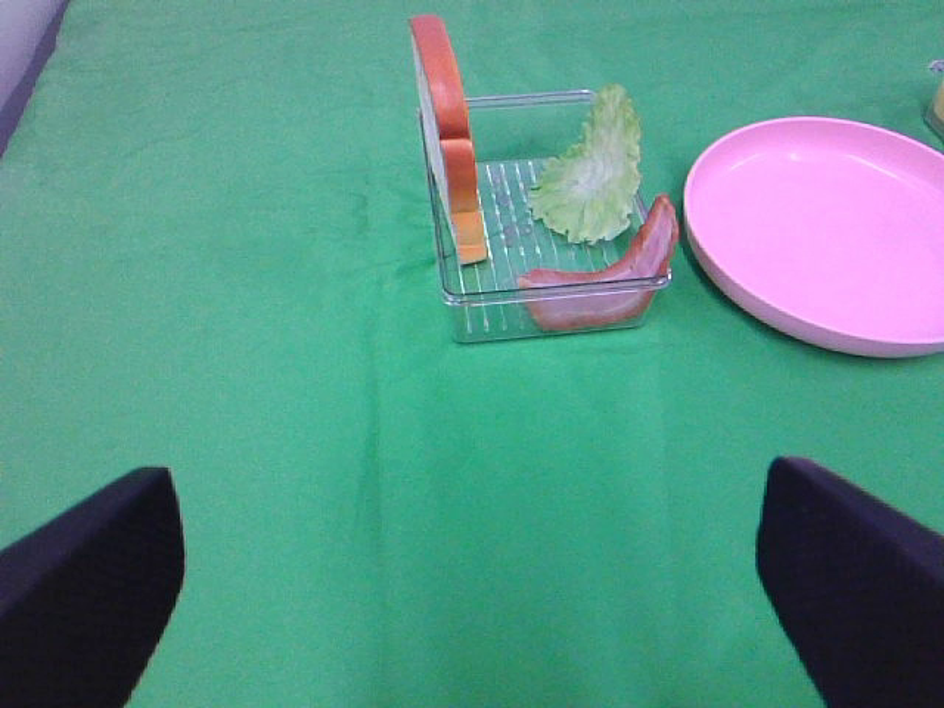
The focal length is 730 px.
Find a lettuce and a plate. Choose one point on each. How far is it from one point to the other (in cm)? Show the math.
Lettuce: at (584, 191), depth ≈ 51.6 cm
Plate: at (814, 214), depth ≈ 50.8 cm
Offset in the image plane ≈ 15.9 cm
Depth offset = 51.6 − 50.8 = 0.8 cm
Total distance = √(offset in the image plane² + depth offset²) = √(15.9² + 0.8²) = 15.9 cm
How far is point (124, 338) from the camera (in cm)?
44.9
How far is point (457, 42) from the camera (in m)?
0.664
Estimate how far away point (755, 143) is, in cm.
53.3
